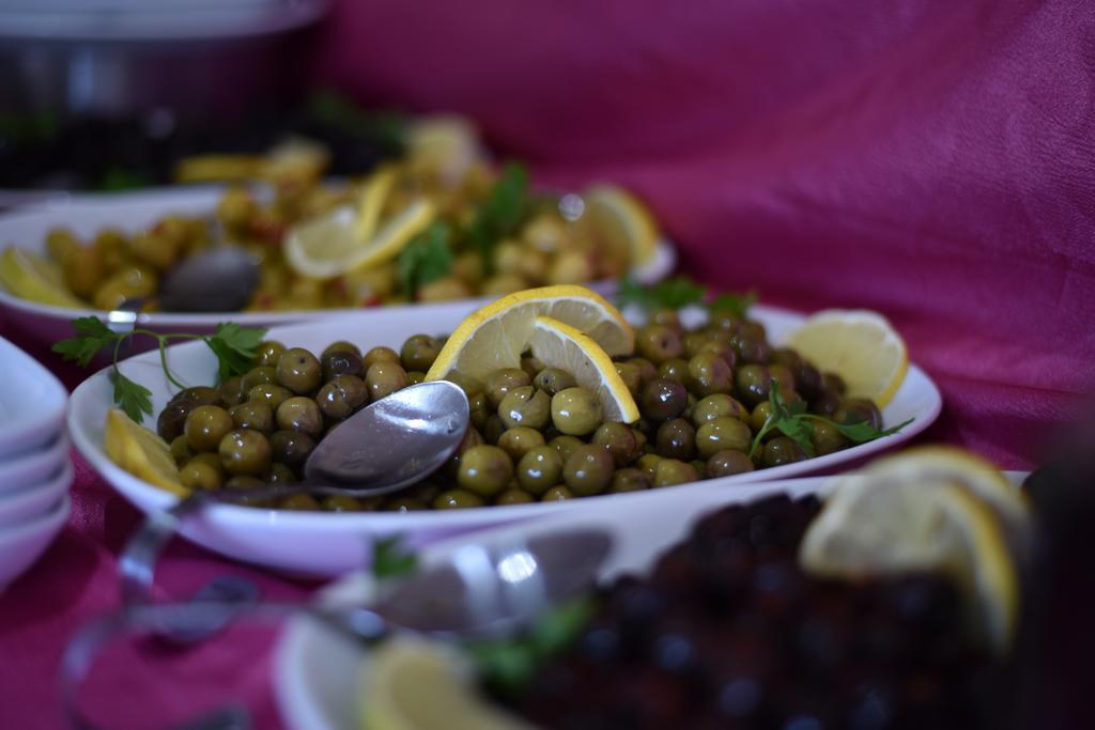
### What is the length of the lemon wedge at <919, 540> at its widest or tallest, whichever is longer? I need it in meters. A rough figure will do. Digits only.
0.06

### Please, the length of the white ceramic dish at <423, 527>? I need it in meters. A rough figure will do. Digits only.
0.29

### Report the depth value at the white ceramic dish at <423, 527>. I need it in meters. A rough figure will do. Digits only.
0.53

